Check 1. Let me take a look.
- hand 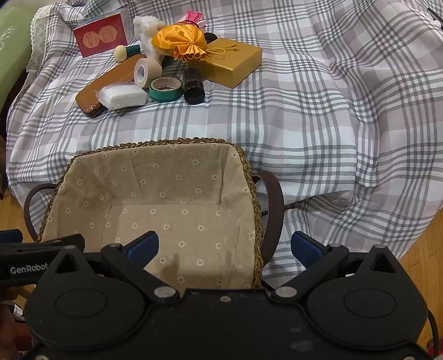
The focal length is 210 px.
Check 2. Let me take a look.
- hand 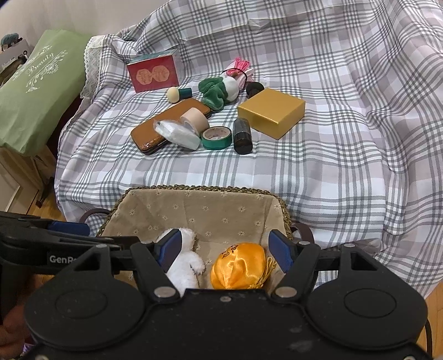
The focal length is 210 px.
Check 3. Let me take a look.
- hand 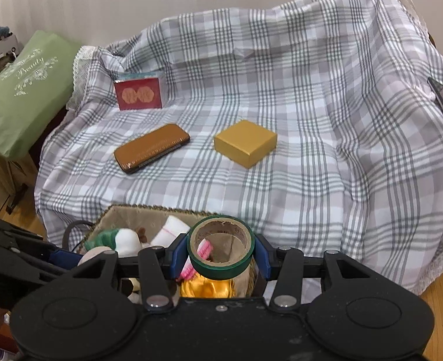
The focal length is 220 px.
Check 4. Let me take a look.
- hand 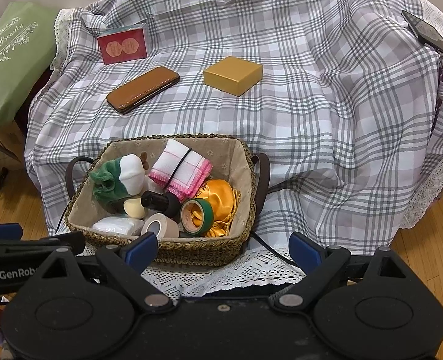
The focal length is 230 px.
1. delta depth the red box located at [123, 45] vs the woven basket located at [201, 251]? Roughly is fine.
27 cm
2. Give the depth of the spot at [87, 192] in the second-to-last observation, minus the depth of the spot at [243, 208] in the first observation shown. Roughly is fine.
16 cm
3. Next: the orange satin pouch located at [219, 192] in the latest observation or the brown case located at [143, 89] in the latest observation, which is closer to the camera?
the orange satin pouch
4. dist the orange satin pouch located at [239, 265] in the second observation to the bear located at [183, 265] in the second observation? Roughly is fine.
8 cm
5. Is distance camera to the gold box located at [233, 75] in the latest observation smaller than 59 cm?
yes
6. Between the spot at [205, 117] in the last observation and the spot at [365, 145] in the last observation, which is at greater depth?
the spot at [205, 117] in the last observation
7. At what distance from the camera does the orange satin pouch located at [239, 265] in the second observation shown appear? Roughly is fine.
22 cm
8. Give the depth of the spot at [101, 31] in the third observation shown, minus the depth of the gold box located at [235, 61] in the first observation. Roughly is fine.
28 cm
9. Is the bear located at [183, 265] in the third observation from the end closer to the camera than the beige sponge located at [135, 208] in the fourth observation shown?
yes
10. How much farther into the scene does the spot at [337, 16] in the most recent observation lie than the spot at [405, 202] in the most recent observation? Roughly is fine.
11 cm
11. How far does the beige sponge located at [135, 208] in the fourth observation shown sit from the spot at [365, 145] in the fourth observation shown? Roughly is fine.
35 cm
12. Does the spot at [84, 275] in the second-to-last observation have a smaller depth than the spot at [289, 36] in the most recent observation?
yes
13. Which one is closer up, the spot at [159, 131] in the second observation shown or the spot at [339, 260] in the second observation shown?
the spot at [339, 260] in the second observation shown
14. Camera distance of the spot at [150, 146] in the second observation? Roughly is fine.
33 cm
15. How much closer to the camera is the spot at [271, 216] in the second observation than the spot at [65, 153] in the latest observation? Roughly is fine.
11 cm
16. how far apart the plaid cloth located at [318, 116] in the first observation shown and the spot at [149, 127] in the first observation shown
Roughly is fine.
21 cm
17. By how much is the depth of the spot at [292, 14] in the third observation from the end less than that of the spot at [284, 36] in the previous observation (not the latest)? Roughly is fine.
9 cm
